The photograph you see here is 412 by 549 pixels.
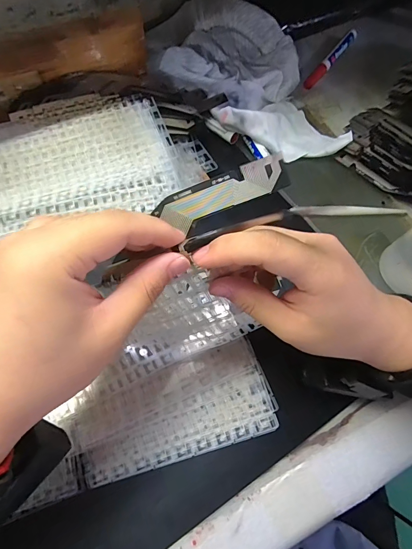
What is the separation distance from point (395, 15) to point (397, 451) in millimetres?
674

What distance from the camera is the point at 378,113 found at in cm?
41.4

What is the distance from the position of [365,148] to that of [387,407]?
0.280m

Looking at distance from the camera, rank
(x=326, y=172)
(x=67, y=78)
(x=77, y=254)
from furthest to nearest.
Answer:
(x=326, y=172)
(x=67, y=78)
(x=77, y=254)

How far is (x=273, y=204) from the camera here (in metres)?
0.387

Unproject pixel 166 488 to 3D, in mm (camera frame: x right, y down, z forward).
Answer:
(-29, 161, 256)

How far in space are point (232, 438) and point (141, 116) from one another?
302 mm

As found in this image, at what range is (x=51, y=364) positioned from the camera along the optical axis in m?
0.150

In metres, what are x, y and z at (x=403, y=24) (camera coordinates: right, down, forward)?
(0.331, -0.421, 0.572)

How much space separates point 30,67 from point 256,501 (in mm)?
432

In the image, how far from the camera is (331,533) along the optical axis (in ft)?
1.401

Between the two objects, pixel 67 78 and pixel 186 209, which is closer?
pixel 186 209

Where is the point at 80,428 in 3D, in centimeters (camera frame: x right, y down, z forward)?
(-9.9, 12.2, 27.0)

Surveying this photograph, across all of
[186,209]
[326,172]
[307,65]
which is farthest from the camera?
[307,65]

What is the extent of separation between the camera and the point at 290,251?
177 mm

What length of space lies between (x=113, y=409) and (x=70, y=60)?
338 millimetres

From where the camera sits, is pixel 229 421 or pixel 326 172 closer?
pixel 229 421

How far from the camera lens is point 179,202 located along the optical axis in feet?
0.705

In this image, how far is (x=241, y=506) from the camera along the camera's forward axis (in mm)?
253

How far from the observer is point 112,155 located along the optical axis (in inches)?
12.30

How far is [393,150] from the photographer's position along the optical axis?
37.7 cm

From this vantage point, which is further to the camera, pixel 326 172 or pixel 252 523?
pixel 326 172

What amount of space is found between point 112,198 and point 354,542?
49.5 cm
